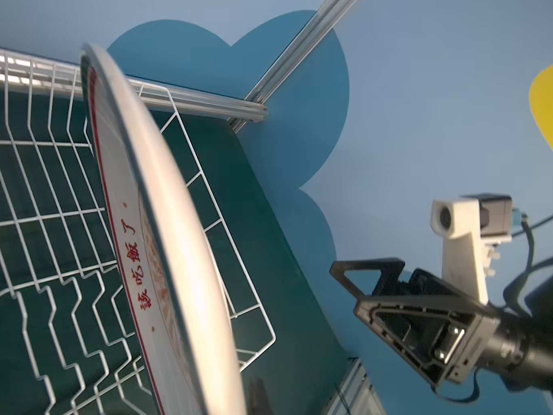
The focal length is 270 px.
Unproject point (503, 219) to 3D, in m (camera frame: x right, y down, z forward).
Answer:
(0.185, 0.011, 0.256)

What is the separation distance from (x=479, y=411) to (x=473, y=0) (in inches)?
30.44

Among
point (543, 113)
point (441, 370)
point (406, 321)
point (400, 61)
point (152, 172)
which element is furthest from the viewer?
point (400, 61)

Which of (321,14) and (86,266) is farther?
(321,14)

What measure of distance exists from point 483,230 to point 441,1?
1.686 ft

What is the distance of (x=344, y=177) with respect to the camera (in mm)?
711

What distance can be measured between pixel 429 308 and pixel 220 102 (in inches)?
21.45

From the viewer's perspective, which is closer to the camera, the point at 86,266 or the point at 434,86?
the point at 86,266

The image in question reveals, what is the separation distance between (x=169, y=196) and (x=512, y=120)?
0.683m

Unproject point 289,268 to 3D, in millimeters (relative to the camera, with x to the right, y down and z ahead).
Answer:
(28, 151, 706)

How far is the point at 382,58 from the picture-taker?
645mm

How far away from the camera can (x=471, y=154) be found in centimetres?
59.9

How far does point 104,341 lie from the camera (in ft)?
1.037

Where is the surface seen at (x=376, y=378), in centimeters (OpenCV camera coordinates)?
(26.3, 42.8, 73.1)

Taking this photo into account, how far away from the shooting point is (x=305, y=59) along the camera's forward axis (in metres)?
0.714

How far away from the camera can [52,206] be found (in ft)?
1.100

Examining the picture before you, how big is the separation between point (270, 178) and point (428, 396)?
649 millimetres

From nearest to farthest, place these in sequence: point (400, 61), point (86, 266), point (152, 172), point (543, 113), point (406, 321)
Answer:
point (152, 172) → point (406, 321) → point (86, 266) → point (543, 113) → point (400, 61)

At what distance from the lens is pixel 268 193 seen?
0.806 m

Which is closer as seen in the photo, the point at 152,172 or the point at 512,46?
the point at 152,172

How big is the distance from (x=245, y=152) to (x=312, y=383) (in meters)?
0.595

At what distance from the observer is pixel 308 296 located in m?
0.715

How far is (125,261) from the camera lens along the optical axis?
0.177 metres
